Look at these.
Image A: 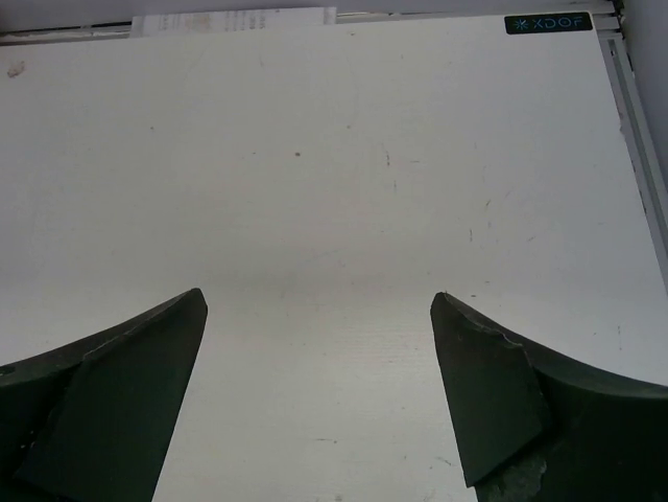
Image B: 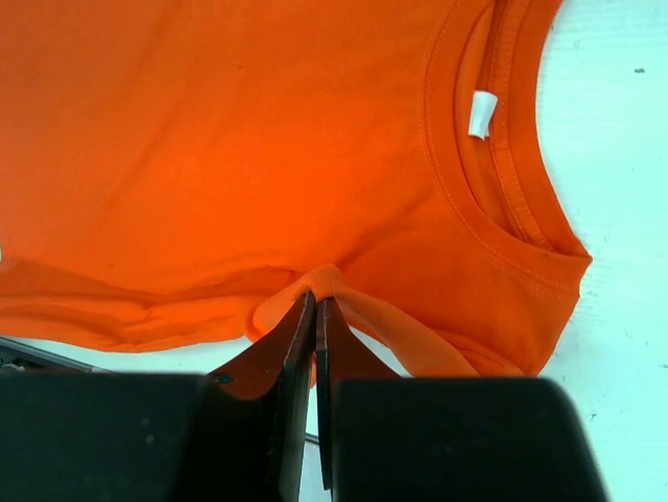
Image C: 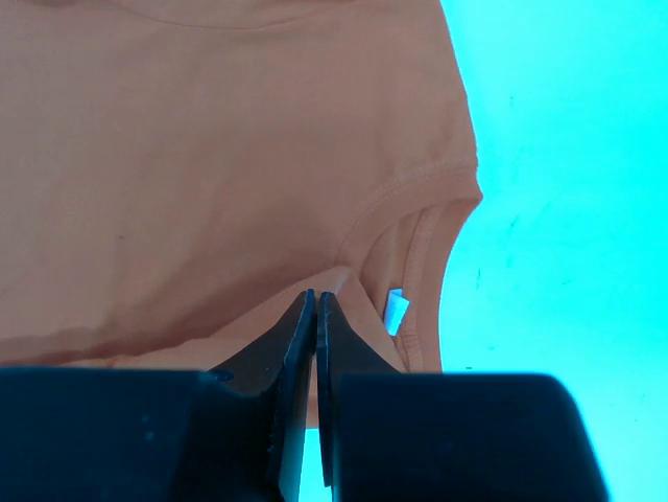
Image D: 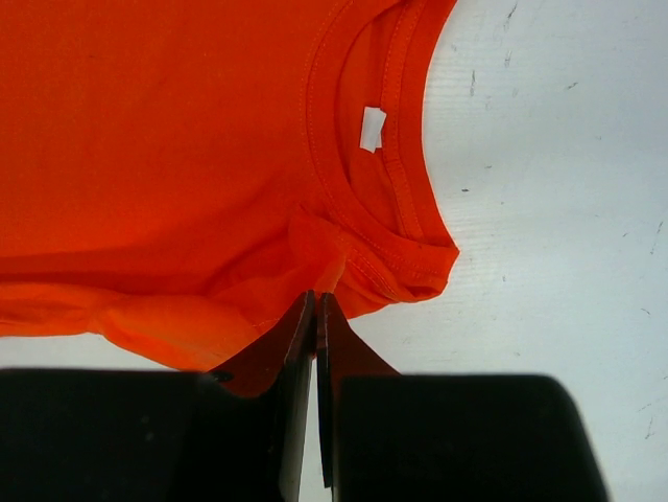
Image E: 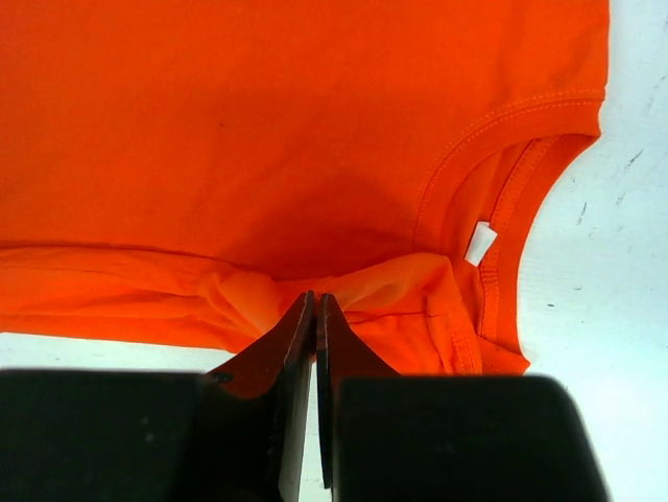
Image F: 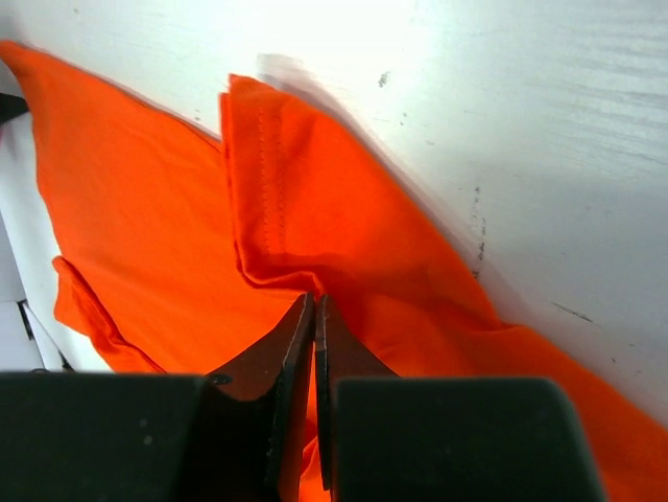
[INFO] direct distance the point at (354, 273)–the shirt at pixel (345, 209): 2.7 cm
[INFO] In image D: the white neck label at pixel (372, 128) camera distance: 25.8 cm
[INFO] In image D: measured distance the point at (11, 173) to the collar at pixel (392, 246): 27.3 cm
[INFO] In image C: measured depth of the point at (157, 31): 23.9 cm
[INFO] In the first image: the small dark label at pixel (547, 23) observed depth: 54.2 cm
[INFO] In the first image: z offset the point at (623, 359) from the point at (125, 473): 29.5 cm
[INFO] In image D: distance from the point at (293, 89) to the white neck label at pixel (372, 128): 5.8 cm
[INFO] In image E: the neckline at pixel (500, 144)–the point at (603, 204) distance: 8.5 cm
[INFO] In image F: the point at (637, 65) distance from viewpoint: 9.6 cm
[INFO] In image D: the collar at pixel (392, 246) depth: 28.9 cm
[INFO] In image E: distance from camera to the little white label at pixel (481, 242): 27.0 cm
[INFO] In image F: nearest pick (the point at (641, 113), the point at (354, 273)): the point at (641, 113)
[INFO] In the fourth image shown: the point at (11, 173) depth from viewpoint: 28.5 cm
